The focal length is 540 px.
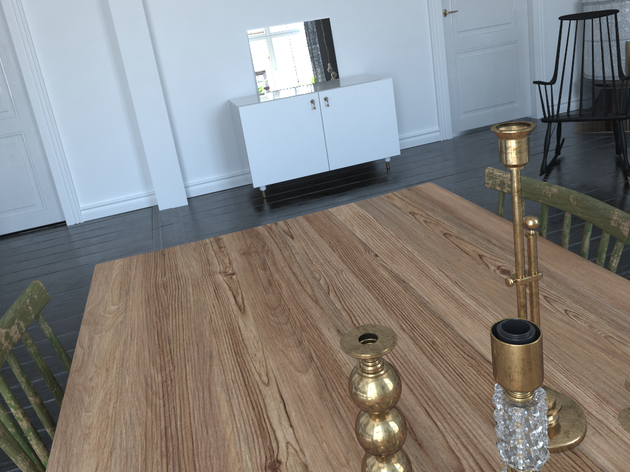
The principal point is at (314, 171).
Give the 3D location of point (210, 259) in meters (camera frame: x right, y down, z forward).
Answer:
(-0.27, 0.23, 1.40)

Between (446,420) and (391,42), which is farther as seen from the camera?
(391,42)

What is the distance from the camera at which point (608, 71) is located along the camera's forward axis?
4.82 meters

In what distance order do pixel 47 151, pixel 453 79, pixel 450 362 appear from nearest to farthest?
pixel 450 362, pixel 47 151, pixel 453 79

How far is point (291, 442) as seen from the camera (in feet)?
2.47

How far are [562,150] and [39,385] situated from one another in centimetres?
375

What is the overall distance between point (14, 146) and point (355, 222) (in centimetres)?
351

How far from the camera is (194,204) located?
14.0 ft

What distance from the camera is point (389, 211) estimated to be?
5.03 feet

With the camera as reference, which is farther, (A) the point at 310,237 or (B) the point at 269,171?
(B) the point at 269,171

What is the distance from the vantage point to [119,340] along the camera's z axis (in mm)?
1074

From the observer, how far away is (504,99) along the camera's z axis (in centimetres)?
519

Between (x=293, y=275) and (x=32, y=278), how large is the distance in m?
2.69

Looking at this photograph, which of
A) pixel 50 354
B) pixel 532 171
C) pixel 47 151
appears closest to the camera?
pixel 50 354

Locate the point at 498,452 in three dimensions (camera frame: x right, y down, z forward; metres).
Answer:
(0.23, 0.36, 0.68)

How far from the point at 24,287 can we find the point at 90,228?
912 millimetres

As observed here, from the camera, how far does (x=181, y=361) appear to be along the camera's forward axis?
0.98 m

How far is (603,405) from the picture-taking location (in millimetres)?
730

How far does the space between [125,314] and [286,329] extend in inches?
15.2

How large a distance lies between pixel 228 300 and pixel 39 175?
3.56m

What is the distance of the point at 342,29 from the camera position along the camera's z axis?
14.9ft

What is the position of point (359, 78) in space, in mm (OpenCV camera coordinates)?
(716, -1497, 8702)

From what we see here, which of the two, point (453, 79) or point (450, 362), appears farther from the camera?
point (453, 79)
